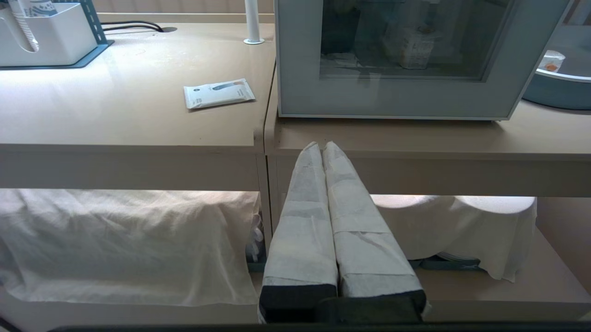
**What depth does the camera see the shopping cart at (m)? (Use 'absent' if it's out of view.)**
absent

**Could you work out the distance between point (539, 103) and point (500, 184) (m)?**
0.203 metres

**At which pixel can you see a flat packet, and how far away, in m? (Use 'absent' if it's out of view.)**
(218, 92), 0.574 metres

